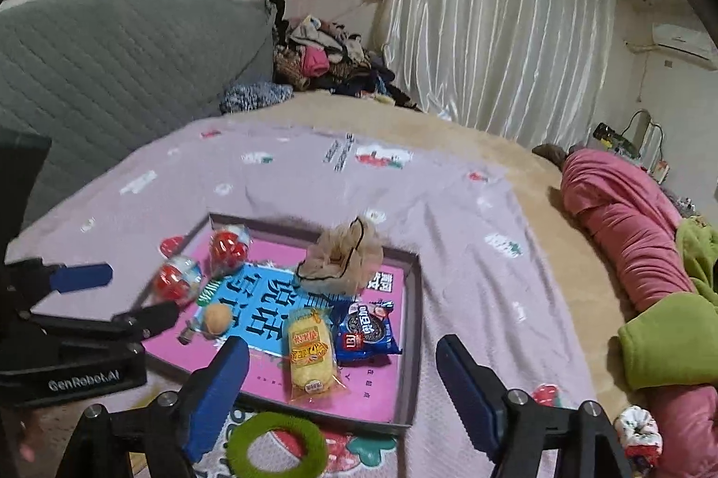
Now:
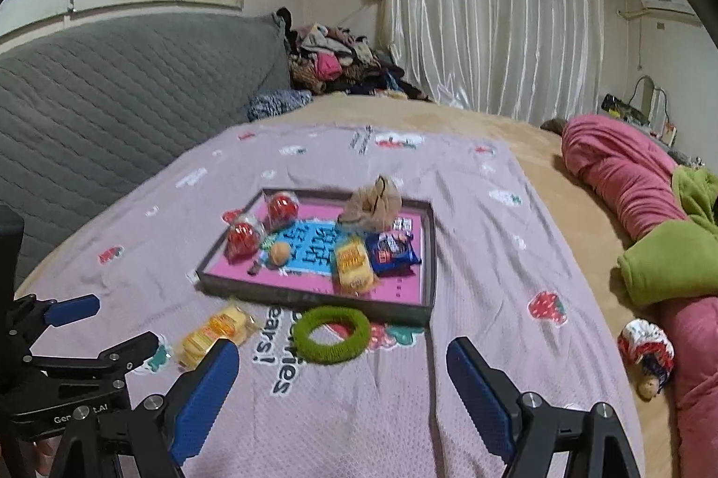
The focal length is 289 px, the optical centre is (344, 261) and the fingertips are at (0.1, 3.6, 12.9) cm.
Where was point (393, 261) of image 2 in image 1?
[364, 348]
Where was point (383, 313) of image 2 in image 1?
[344, 425]
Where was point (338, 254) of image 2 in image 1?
[292, 333]
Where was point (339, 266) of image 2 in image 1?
[292, 352]
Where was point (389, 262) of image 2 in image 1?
[359, 349]
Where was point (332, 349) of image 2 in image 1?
[277, 474]
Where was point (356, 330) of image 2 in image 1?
[308, 456]
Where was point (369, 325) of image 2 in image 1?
[325, 441]
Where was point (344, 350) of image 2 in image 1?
out of view
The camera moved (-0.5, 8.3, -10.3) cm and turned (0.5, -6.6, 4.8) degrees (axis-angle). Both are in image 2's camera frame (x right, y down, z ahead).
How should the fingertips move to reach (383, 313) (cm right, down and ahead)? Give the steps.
Same point in image 1: (344, 425)
Lens distortion: too large to triangulate
Depth ≈ 31.7 cm
Right of the camera = (x − centre x) × depth / focal length = (383 − 344) × 31.7 / 289 = 4.3 cm
Down from the camera = (y − centre y) × depth / focal length = (313 − 261) × 31.7 / 289 = 5.7 cm
From the fingertips = (right, down, depth) − fingertips = (4.3, 5.7, 31.7) − (0.1, 3.6, 12.9) = (4.2, 2.1, 18.8) cm
Between the fingers? no
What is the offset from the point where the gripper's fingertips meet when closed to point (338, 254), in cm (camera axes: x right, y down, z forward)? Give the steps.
Same point in image 1: (292, 333)
Lens distortion: small
With the camera's turn undone = (292, 333) rotated by (-0.5, 6.6, -4.8) degrees = (332, 337)
Parallax in y = 337 − 254 = 83 px
Pixels from centre = 337 − 261 = 76 px
Depth = (focal length × move down − pixels from centre × move ahead) / parallax = (289 × 8.3 − 76 × (-10.3)) / 83 = (2398.7 − (-782.8)) / 83 = 3181.5 / 83 = 38.3 cm
Right of the camera = (x − centre x) × depth / focal length = (338 − 344) × 38.3 / 289 = -0.8 cm
Down from the camera = (y − centre y) × depth / focal length = (254 − 261) × 38.3 / 289 = -0.9 cm
From the fingertips = (right, down, depth) − fingertips = (-0.8, -0.9, 38.3) − (0.1, 3.6, 12.9) = (-0.9, -4.5, 25.4) cm
Between the fingers? no
